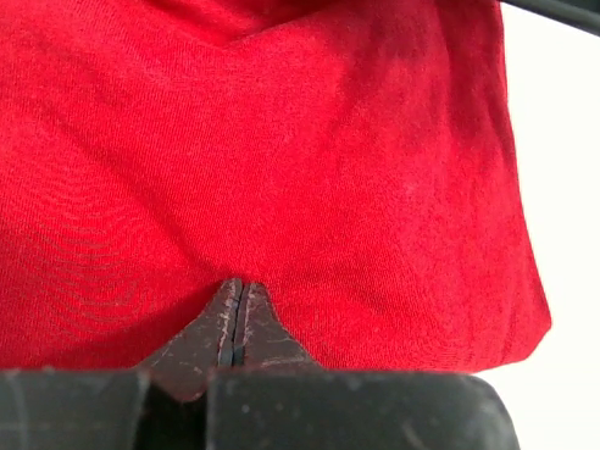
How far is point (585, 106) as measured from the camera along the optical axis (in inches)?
10.97

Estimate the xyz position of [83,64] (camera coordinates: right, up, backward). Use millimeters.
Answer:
(-58, 43, -125)

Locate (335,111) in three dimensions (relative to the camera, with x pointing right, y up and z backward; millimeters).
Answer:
(12, 38, -163)

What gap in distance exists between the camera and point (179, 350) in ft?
0.29

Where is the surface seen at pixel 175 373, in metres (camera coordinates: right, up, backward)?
(-0.020, -0.024, -0.076)

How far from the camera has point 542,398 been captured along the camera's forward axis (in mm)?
237

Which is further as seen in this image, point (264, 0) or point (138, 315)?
point (264, 0)

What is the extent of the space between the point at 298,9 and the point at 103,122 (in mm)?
78

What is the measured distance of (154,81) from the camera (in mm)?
134

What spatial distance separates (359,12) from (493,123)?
7.3 cm

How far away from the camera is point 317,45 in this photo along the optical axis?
0.528 feet

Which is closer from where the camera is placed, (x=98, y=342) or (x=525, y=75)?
(x=98, y=342)

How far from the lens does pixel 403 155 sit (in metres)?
0.17

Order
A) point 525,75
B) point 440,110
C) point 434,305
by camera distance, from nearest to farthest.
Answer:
point 434,305, point 440,110, point 525,75

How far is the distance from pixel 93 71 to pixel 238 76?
4.2cm

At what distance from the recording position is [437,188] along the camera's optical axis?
0.18 meters

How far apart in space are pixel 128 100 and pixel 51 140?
0.076 ft

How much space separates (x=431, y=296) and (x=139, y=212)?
97 millimetres

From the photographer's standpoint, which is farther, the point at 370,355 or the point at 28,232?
the point at 370,355

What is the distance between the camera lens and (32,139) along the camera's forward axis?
0.12 metres

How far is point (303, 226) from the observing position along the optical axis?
15.2 centimetres

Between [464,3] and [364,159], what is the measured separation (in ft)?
0.29

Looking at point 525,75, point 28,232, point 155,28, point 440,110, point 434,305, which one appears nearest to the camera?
point 28,232
